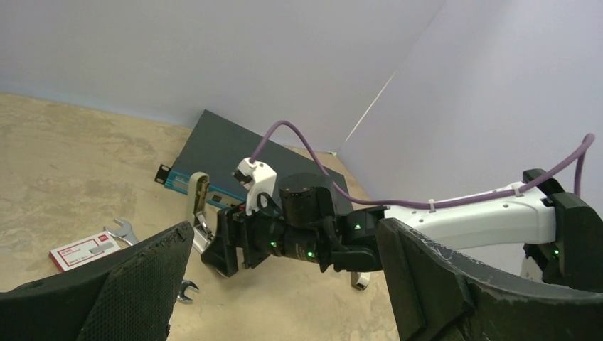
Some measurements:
The lateral shift required before the jaws line up with the red-and-white box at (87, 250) is 0.278 m left.
The distance between the lens and the red-and-white box is 0.395 m.
